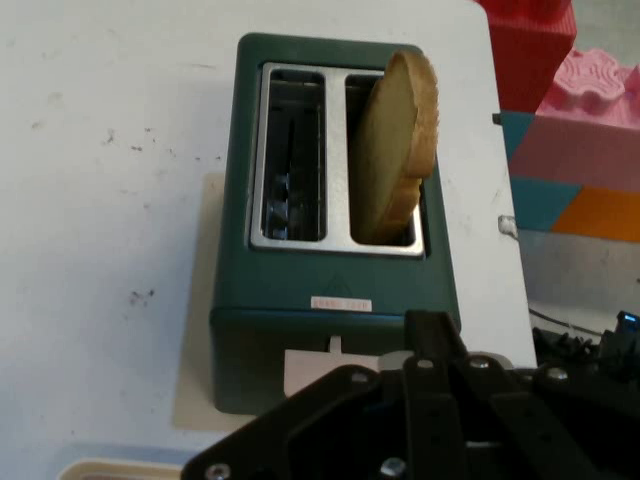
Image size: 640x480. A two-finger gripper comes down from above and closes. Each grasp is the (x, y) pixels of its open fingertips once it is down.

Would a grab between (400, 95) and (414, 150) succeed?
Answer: No

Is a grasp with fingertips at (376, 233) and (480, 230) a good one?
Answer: No

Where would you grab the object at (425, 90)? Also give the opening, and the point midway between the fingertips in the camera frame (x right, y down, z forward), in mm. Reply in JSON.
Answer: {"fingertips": [[372, 121], [443, 125]], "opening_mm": 40, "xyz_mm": [49, -65, 339]}

